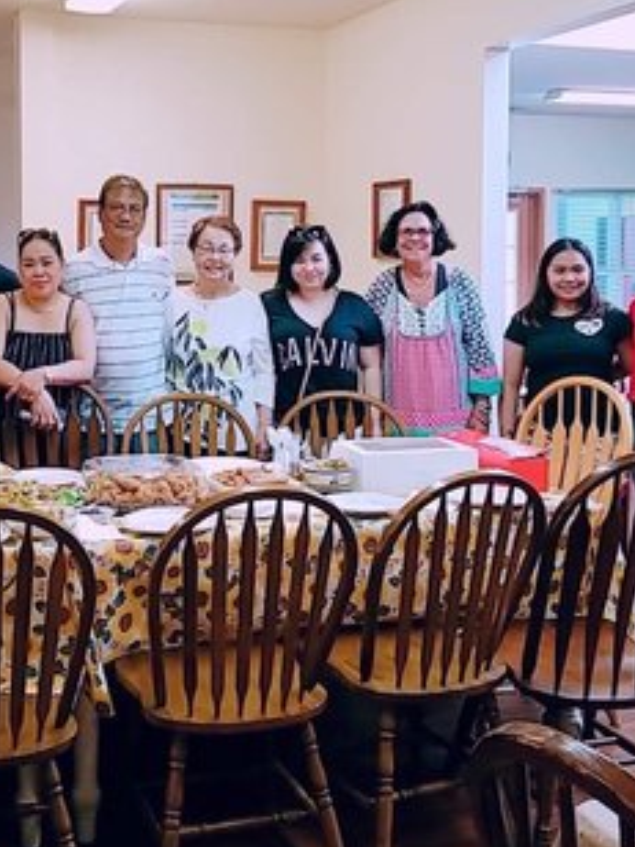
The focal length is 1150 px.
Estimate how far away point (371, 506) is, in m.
2.688
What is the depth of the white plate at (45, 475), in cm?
301.6
